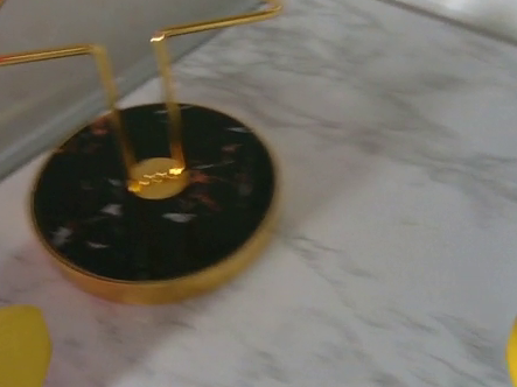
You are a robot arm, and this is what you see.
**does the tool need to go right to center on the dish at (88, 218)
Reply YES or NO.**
NO

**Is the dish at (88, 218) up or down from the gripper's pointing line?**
down

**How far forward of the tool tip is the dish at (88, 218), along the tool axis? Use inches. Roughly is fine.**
approximately 6 inches

